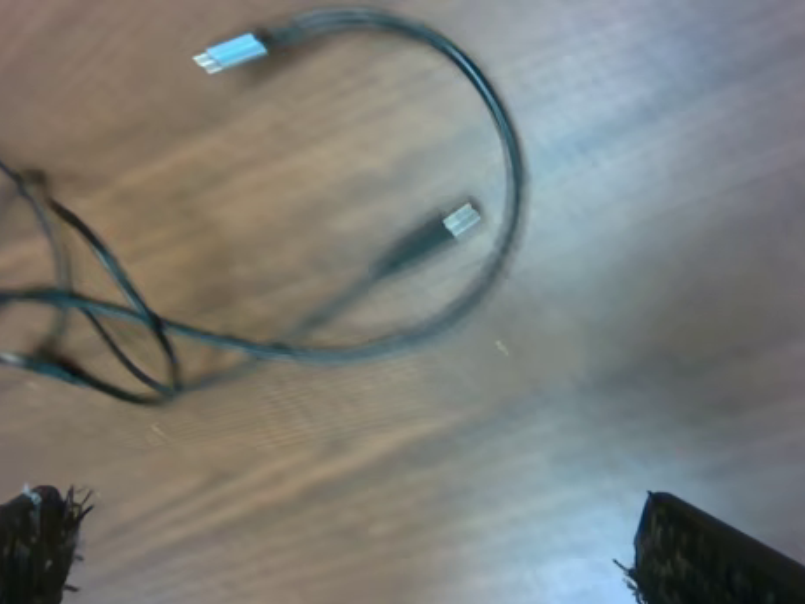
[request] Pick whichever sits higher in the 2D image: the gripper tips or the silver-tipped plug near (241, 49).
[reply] In the 2D image, the silver-tipped plug near (241, 49) appears higher than the gripper tips.
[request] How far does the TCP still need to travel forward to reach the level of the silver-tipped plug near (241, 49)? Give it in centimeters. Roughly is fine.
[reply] Around 21 cm to go.
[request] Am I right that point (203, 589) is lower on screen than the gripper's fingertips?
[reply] Yes.
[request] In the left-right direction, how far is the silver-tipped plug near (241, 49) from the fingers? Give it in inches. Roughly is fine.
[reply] Just about 2 in to the left.
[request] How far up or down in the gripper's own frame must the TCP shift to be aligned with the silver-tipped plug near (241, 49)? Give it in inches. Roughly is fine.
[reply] Go 3 in up.
